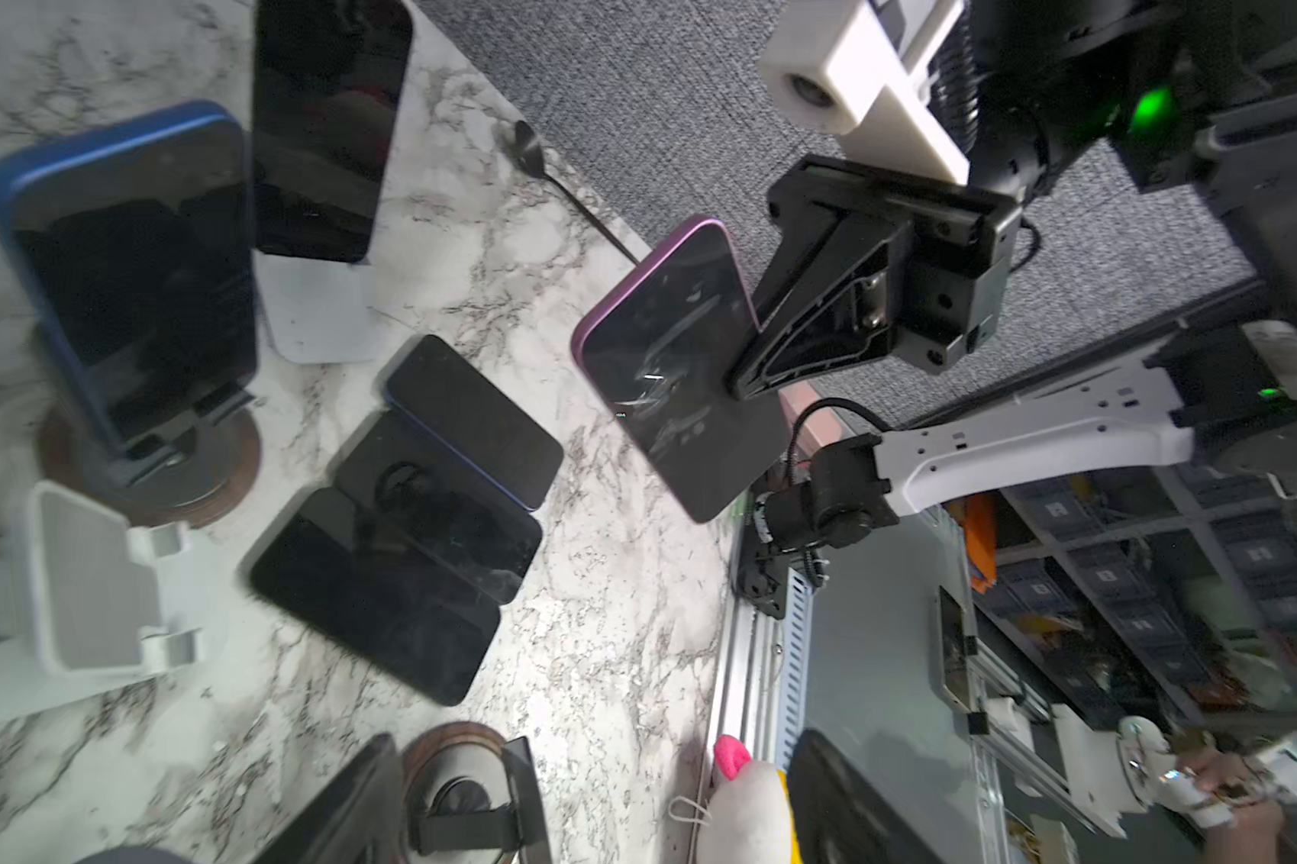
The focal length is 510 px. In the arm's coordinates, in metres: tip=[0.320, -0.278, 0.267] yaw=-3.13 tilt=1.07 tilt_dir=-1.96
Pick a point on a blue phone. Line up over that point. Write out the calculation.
Blue phone: at (116, 207)
Going straight down, the gripper lands at: (314, 757)
Offset right in the picture ≈ -0.114 m
Offset up in the picture ≈ 0.133 m
Picture right, in the arm's axes = (cos(yaw), sin(yaw)) = (cos(-3.13), sin(-3.13)) = (-1.000, -0.012)
Picture up, in the arm's axes = (-sin(yaw), cos(yaw)) = (0.012, -1.000)
Move = offset right × picture right + offset up × picture up = -0.114 × (-1.000, -0.012) + 0.133 × (0.012, -1.000) = (0.116, -0.132) m
Target = tip + move = (0.320, -0.278) + (0.116, -0.132) = (0.436, -0.410) m
Distance to move = √(0.116² + (-0.132)²) = 0.176 m
Lined up already (within 0.02 m)? 0.176 ≥ 0.02, so no
